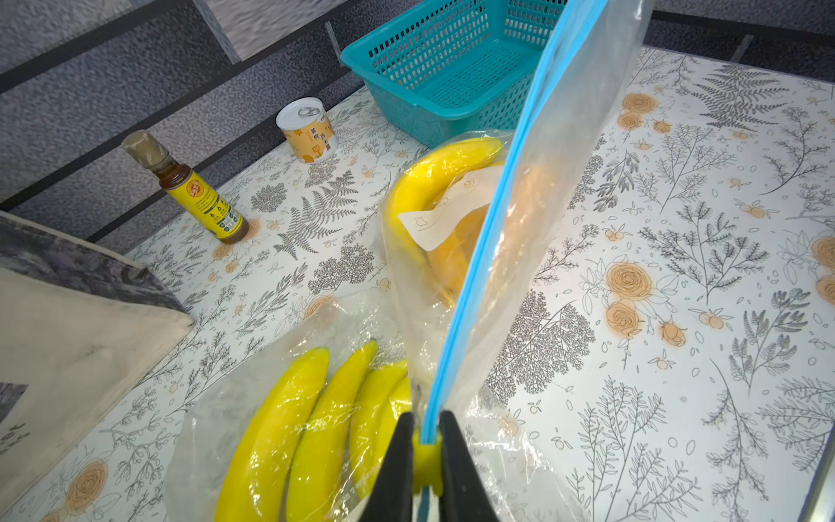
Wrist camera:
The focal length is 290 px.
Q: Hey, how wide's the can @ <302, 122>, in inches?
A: 2.7 inches.
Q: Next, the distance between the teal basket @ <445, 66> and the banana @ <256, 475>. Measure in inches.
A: 23.1 inches.
